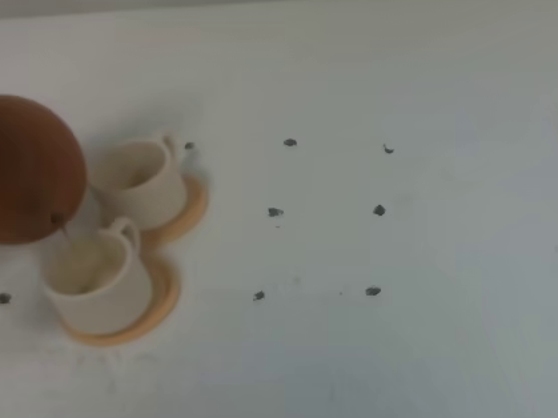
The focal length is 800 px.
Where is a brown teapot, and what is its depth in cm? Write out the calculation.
Location: (13, 159)
Edge pixels: (15, 96), (15, 242)
Size in pixels = 242 − 96 = 146 px
Physical size ≈ 7.5 cm
Depth = focal length × physical size ÷ size in pixels = 800 × 7.5 ÷ 146 = 41.1 cm
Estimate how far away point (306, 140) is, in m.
0.586
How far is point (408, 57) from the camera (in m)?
0.635
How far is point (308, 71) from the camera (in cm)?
64.3
